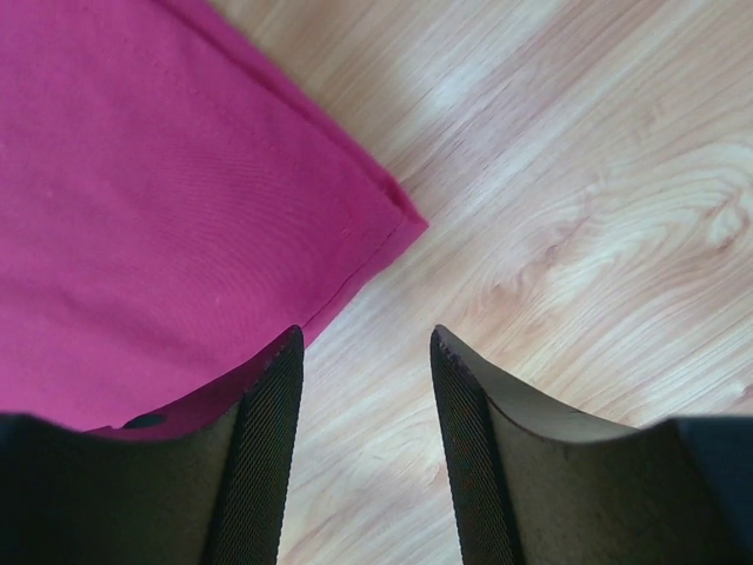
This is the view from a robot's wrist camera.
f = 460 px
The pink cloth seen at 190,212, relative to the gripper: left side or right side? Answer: Left.
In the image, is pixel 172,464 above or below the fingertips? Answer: Below.
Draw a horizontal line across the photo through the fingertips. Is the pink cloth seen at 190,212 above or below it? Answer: Above.
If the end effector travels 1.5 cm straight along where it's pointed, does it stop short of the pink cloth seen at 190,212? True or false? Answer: True.
